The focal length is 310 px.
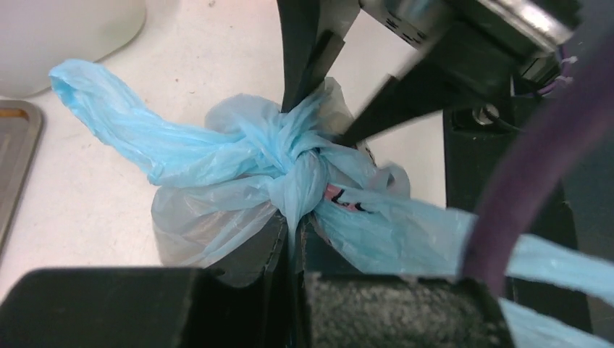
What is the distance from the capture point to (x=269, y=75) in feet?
1.325

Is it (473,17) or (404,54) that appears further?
(404,54)

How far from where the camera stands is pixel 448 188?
0.349 m

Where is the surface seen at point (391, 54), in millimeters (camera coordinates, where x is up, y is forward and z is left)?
(161, 408, -113)

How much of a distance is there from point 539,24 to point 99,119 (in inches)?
8.03

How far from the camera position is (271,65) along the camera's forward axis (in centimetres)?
40.8

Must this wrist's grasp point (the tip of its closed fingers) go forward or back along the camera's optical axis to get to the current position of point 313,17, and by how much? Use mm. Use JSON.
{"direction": "back", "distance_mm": 39}

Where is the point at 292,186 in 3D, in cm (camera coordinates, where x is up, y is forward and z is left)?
(-0.4, 13.4, 0.6)

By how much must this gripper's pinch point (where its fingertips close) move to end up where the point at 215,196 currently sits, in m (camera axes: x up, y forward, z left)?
(0.008, 0.010, 0.041)

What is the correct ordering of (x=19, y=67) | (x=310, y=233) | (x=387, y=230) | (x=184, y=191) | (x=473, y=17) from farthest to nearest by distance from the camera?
(x=19, y=67) > (x=184, y=191) > (x=387, y=230) > (x=310, y=233) > (x=473, y=17)

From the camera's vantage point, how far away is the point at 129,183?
36.2 cm

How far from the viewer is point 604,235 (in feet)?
1.075

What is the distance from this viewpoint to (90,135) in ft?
1.255

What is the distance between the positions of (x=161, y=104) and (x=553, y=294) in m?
0.486

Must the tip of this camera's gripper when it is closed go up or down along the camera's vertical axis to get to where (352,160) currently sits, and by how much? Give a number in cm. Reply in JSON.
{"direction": "up", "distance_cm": 2.5}

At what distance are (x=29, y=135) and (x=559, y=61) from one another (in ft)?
2.197

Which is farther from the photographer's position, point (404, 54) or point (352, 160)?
point (404, 54)

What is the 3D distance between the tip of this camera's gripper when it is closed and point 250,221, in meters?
0.023

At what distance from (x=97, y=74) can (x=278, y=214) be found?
0.144 m

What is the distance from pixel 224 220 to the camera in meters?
0.160

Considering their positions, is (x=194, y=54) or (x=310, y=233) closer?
(x=310, y=233)

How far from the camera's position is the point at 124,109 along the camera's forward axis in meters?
0.176

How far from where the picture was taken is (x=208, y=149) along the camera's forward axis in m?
0.165

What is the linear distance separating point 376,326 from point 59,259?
41.8 cm

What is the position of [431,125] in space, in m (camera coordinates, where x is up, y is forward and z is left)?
(0.064, 0.376, -0.153)

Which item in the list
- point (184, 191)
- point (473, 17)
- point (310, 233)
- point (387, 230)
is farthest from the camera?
point (184, 191)

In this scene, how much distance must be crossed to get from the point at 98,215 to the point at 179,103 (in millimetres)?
162
